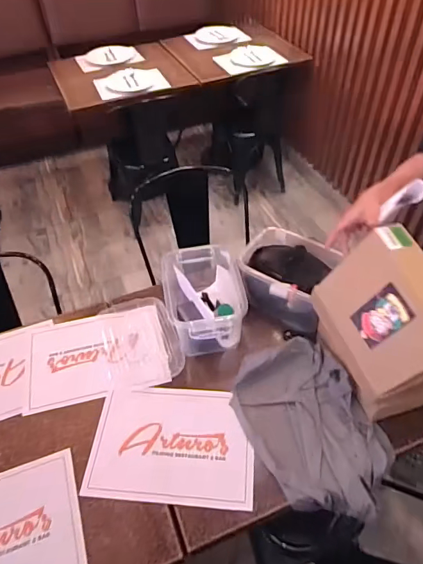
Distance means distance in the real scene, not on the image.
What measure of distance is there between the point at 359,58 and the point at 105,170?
1459 millimetres

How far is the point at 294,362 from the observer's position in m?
0.99

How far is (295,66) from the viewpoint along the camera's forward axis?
7.139 feet

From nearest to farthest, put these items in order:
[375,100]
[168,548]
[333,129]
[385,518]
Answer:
1. [168,548]
2. [385,518]
3. [375,100]
4. [333,129]

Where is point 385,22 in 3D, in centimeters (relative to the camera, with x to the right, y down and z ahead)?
(70.8, -105.5, 172.2)

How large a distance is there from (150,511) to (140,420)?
184mm

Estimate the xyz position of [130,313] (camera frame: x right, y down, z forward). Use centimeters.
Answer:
(-21.5, 8.4, 112.3)

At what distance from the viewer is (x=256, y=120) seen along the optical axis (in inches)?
98.78

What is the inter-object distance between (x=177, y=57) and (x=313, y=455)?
202.9 cm

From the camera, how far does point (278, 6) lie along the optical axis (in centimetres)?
227.3

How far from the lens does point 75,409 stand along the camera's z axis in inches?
37.49

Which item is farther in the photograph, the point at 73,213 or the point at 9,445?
the point at 73,213

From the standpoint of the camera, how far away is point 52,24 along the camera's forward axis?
2.44 meters

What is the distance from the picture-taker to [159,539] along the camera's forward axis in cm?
78.7

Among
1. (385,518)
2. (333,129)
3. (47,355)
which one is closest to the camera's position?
(47,355)

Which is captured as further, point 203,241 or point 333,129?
point 333,129

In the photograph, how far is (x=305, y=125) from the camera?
2.35 meters

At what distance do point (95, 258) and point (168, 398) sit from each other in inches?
49.31

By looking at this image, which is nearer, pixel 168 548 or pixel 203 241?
pixel 168 548

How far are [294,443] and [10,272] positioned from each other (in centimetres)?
167.9

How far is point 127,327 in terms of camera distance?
3.596 ft

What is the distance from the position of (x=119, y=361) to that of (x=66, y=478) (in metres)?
0.28

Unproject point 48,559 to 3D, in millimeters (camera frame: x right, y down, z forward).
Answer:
(-297, 505, 770)
